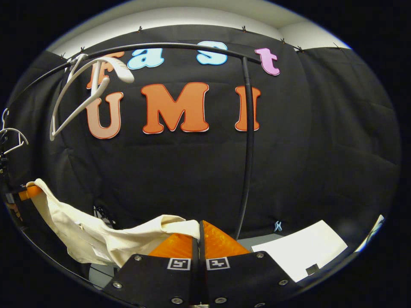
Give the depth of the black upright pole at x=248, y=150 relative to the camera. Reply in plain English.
I'd say 375 mm.
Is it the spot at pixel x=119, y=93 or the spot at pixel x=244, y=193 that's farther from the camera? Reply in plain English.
That's the spot at pixel x=119, y=93.
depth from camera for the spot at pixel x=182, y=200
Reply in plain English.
881 mm.
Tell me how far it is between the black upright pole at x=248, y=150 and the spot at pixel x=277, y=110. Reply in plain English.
About 640 mm apart.
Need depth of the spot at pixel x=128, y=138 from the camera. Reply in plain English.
Looks like 716 mm.
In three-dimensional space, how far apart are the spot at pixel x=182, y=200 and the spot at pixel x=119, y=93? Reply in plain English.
Somewhere around 899 mm.
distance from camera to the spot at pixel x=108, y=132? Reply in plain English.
I'd say 692 mm.
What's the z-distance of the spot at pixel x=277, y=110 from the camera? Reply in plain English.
It's roughly 792 mm from the lens.
